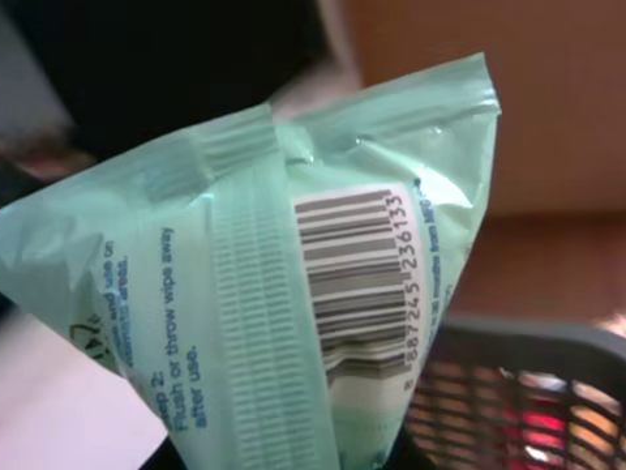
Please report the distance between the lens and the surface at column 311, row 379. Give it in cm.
Depth: 6.4cm.

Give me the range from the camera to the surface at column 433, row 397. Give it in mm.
Close to 395mm.

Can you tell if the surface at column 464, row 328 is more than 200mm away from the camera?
yes

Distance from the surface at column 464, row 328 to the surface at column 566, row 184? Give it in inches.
approx 25.4in

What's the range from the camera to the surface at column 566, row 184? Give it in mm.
I'd say 842mm.

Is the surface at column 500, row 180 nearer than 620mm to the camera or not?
no

